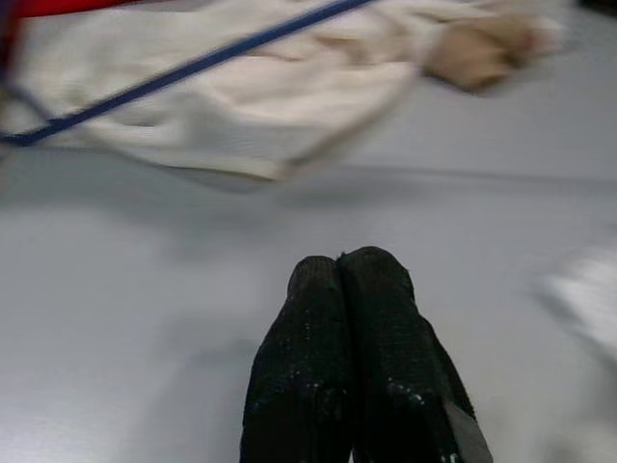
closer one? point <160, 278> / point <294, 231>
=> Point <160, 278>
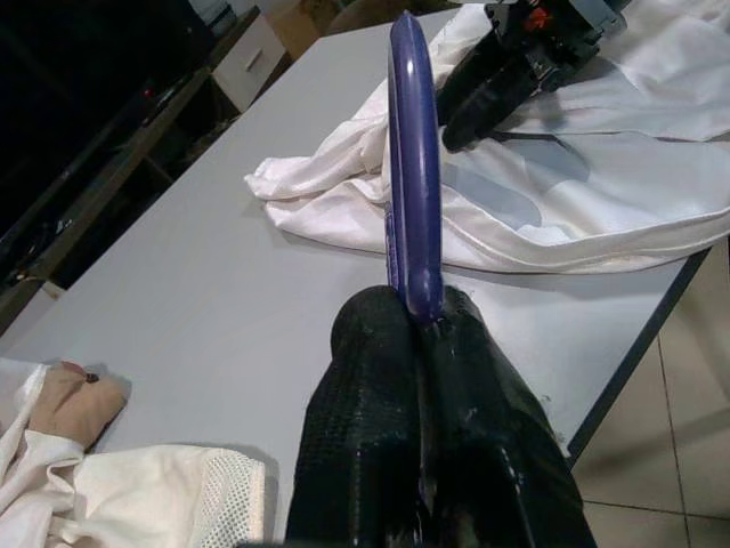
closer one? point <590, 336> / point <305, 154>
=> Point <590, 336>
